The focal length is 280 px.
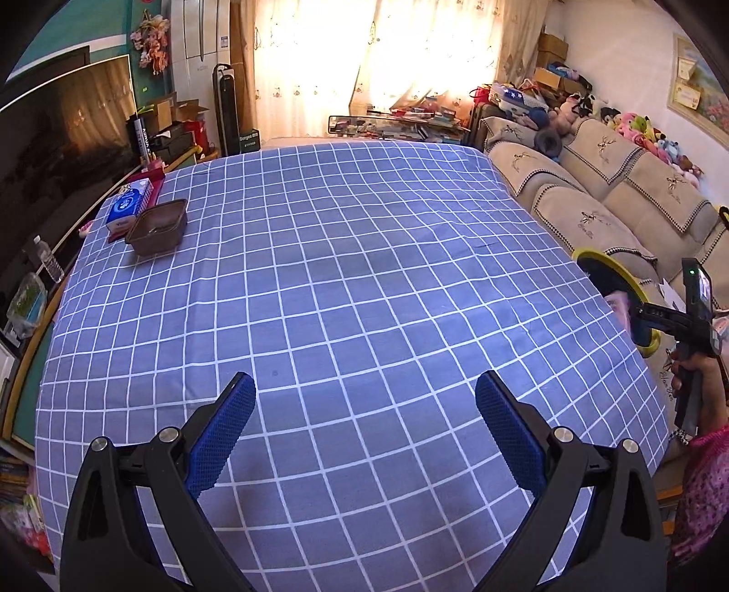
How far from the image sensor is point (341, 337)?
18.9 centimetres

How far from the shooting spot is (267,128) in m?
2.23

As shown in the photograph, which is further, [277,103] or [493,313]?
[277,103]

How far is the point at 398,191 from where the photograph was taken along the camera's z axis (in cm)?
33.2

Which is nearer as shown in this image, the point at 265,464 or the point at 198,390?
the point at 265,464

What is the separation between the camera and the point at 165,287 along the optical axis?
0.21m

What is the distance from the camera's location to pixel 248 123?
2059mm

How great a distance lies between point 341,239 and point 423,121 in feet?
7.94

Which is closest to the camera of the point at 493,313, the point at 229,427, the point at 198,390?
the point at 229,427

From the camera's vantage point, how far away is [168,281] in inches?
8.32

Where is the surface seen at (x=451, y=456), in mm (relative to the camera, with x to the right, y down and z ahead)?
(52, 91, 139)

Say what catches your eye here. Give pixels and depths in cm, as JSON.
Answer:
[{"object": "blue-and-white pack", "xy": [128, 207], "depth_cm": 24.5}, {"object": "brown tub", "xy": [157, 227], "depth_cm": 26.1}, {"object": "blue checked tablecloth", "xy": [346, 255], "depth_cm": 24.4}]

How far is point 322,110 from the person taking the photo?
2182 mm

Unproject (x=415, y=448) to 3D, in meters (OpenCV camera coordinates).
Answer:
(0.030, 0.084, 0.142)

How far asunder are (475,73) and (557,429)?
3026 millimetres

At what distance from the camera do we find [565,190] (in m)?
1.11

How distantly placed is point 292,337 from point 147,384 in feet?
0.38

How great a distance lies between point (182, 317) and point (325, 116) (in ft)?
8.82
